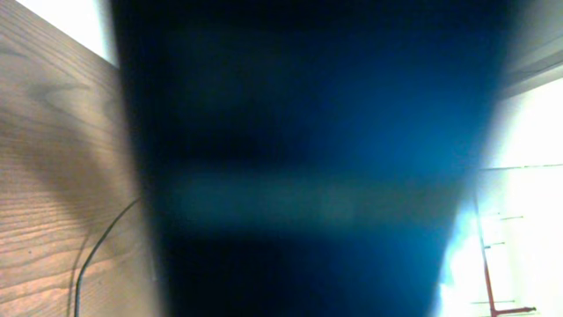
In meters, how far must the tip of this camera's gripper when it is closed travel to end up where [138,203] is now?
0.545

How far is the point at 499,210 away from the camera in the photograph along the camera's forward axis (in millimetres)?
2754

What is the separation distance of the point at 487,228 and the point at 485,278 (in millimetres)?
473

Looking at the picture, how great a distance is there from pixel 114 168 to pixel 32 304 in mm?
233

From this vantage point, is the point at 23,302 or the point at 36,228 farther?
the point at 36,228

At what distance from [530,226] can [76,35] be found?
11.719 ft

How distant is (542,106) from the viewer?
2.227 metres

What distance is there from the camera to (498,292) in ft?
9.071

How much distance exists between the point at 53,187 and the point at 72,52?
20.5cm

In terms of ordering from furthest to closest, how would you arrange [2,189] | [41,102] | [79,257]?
[79,257], [41,102], [2,189]

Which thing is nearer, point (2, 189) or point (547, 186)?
point (2, 189)

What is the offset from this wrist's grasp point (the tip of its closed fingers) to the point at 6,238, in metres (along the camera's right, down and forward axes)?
(-0.283, 0.047, 0.195)

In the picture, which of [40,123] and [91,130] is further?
[91,130]

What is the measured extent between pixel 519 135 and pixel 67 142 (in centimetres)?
301.1

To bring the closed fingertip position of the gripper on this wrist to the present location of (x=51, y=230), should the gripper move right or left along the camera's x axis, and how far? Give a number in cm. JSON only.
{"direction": "left", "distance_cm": 28.3}

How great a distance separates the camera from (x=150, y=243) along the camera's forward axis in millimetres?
586

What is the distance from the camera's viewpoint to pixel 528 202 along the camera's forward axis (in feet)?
8.638

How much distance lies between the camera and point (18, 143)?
0.315 metres

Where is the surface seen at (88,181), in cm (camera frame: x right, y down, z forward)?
(-29.1, 3.4, 42.1)

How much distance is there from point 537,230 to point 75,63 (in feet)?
11.768

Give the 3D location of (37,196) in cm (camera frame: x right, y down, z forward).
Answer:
(-28.9, 4.4, 33.1)

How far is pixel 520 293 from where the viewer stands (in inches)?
109.40

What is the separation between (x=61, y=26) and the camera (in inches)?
15.54

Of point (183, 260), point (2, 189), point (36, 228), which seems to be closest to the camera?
point (183, 260)

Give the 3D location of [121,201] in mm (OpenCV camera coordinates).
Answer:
(-288, 75, 504)

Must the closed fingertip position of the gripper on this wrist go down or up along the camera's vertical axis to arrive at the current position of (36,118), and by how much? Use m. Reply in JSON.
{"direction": "up", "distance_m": 0.083}

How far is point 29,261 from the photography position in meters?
0.311
